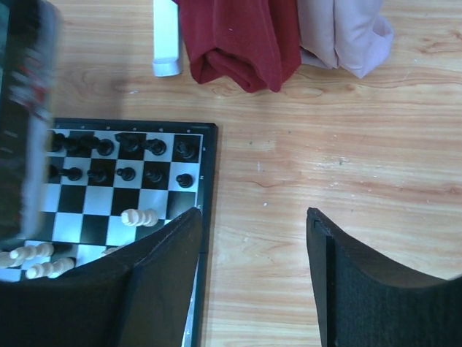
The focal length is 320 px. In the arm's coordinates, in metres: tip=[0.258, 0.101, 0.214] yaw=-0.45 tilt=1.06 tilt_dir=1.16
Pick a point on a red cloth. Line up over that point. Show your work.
Red cloth: at (239, 32)
Spot straight below the gripper: (274, 226)
Gap right in the picture ≈ -0.019 m
Gap up in the picture ≈ 0.146 m
Picture right, in the arm's axes = (cos(yaw), sin(yaw)) = (cos(-0.45), sin(-0.45)) = (0.900, -0.435)
Picture up, in the arm's axes = (-sin(yaw), cos(yaw)) = (0.435, 0.900)
Move = gap right × picture right + gap up × picture up = -0.019 × (0.900, -0.435) + 0.146 × (0.435, 0.900) = (0.046, 0.140) m
New position = tip + move = (0.258, 0.101) + (0.046, 0.140) = (0.304, 0.241) m
Distance to move = √(0.046² + 0.140²) = 0.147 m
Lined up already (within 0.02 m)? 0.147 ≥ 0.02, so no
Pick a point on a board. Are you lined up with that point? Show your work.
Board: at (85, 204)
Spot straight below the gripper: (274, 226)
Gap right in the picture ≈ -0.209 m
Gap up in the picture ≈ 0.024 m
Picture right, in the arm's axes = (cos(yaw), sin(yaw)) = (cos(-0.45), sin(-0.45)) = (0.900, -0.435)
Picture up, in the arm's axes = (-sin(yaw), cos(yaw)) = (0.435, 0.900)
Move = gap right × picture right + gap up × picture up = -0.209 × (0.900, -0.435) + 0.024 × (0.435, 0.900) = (-0.178, 0.113) m
New position = tip + move = (0.258, 0.101) + (-0.178, 0.113) = (0.080, 0.214) m
Distance to move = √((-0.178)² + 0.113²) = 0.211 m
Lined up (within 0.02 m)? 0.211 ≥ 0.02, so no
